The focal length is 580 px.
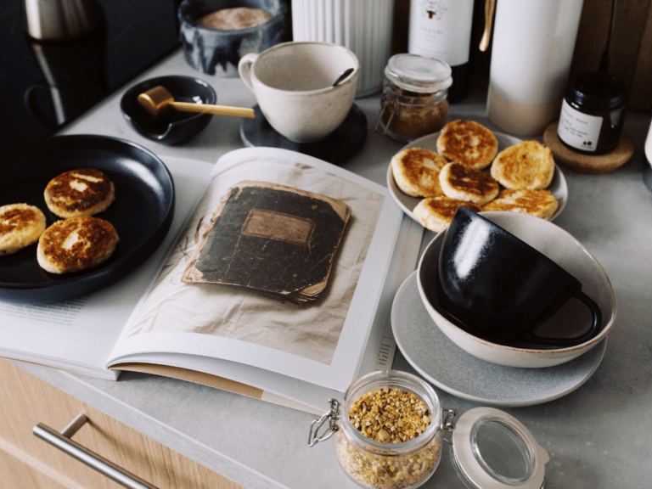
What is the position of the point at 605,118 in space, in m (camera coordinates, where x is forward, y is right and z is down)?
(0.77, 0.36, -0.16)

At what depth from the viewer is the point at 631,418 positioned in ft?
1.78

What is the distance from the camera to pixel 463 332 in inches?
20.7

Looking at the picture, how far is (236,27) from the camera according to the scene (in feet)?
3.37

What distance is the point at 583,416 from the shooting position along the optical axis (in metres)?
0.55

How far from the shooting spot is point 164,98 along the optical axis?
90 centimetres

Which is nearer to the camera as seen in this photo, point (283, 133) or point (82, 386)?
point (82, 386)

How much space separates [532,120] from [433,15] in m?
0.21

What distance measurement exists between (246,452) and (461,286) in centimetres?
25

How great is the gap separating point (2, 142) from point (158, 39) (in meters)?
0.39

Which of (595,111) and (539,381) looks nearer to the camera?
(539,381)

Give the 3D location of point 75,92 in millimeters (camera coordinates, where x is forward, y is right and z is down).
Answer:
(1023, -442, -270)

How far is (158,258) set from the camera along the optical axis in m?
0.72

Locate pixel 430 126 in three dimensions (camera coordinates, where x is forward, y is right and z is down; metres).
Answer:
(0.87, 0.16, -0.17)

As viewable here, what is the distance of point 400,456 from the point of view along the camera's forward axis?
472 millimetres

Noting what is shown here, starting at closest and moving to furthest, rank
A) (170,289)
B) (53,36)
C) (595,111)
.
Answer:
(170,289)
(595,111)
(53,36)

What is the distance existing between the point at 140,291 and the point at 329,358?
0.25m

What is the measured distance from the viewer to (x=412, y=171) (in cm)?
77

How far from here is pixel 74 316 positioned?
2.11 feet

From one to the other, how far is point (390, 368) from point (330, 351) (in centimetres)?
6

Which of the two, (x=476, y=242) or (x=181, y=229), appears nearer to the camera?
(x=476, y=242)

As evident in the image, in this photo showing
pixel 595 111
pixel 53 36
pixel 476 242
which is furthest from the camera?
pixel 53 36

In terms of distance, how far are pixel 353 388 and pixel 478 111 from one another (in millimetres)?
588
